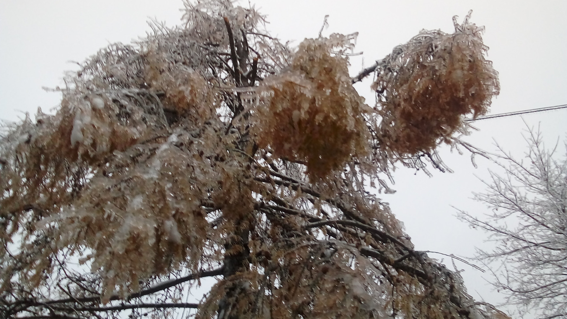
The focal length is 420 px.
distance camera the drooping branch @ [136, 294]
6.9ft.
